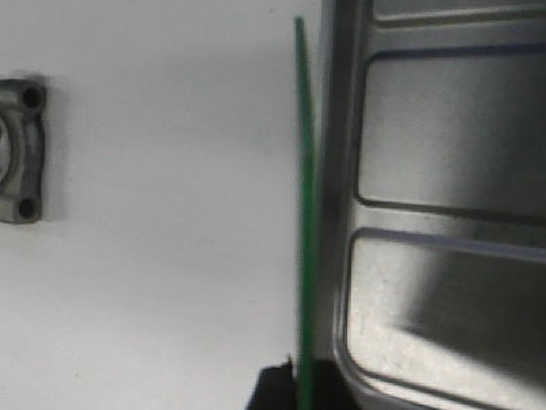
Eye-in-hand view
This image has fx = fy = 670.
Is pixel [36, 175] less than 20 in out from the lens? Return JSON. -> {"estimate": true}
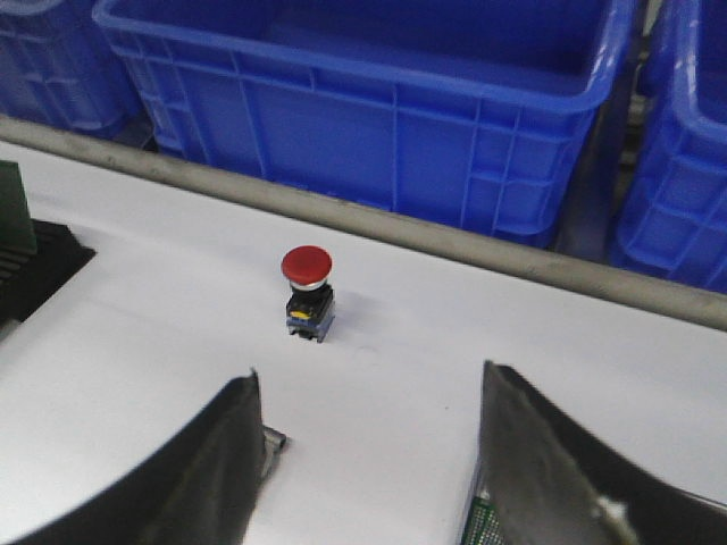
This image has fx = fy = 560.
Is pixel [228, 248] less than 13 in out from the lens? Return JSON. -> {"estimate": false}
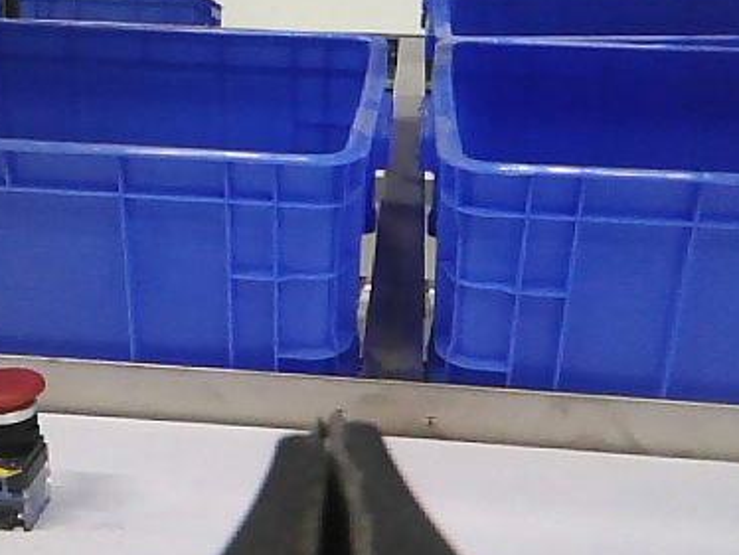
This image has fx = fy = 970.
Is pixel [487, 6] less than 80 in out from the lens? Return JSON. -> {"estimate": true}
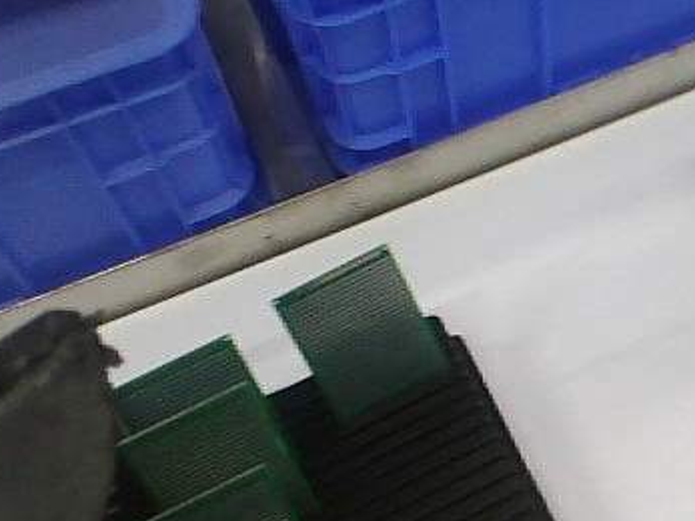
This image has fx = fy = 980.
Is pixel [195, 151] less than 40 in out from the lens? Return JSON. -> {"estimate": true}
